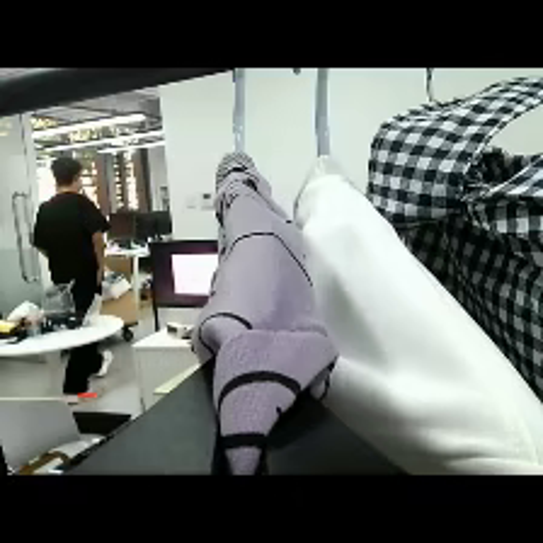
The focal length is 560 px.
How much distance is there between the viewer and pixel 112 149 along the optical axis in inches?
202.34

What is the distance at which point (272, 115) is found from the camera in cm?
316.4

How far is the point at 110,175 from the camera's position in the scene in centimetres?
514.7

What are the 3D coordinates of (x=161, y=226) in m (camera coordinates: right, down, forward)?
(-0.626, -0.630, 4.684)

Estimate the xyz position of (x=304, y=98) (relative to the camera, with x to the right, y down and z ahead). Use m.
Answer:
(0.384, -1.135, 3.103)

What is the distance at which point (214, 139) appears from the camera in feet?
12.065

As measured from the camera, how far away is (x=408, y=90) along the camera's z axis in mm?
2874

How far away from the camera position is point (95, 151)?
519.0 cm

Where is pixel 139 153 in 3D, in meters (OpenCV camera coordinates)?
(-0.879, -1.349, 5.083)

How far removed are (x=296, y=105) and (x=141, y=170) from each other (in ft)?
7.531

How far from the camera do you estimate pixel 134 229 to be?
4.725 m

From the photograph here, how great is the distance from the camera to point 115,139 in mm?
5171

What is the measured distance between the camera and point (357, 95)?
2.946 m
